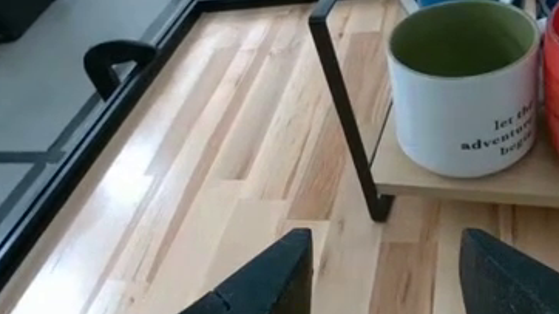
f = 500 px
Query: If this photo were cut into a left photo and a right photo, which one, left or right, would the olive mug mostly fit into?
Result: Right.
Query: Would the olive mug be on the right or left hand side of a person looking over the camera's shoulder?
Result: Right.
